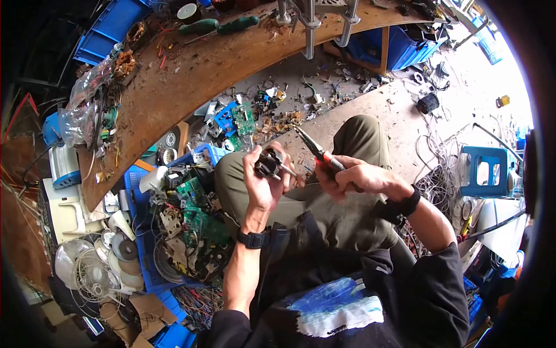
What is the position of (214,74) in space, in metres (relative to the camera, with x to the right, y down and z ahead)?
(-0.098, -0.188, 0.289)

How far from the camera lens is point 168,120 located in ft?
1.06

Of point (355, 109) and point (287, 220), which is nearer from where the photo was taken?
point (287, 220)

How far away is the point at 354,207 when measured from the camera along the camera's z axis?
0.39 meters

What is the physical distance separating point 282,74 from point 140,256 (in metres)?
1.45

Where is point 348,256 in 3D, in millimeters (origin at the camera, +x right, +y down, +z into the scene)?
(192, 191, 353)

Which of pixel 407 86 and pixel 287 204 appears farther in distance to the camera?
pixel 407 86

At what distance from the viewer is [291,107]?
97.1cm

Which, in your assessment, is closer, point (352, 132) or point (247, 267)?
point (247, 267)

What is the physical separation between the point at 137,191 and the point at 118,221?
250 mm

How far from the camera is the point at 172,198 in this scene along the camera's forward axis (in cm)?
64.6

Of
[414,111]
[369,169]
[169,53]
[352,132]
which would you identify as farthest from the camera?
[414,111]

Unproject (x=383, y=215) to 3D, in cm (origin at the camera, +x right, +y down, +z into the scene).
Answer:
(25.2, 8.9, 31.8)

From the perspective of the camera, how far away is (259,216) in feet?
1.06

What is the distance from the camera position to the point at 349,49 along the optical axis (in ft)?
2.60

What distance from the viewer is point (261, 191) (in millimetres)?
297

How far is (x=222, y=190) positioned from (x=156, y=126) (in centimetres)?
27.1

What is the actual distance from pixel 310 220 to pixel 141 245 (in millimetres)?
1040

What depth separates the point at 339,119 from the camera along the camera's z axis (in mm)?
899

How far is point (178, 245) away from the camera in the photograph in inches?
22.47

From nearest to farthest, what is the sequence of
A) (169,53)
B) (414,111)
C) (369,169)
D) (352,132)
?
1. (369,169)
2. (169,53)
3. (352,132)
4. (414,111)

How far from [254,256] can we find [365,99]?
100.8 centimetres

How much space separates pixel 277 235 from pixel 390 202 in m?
0.25
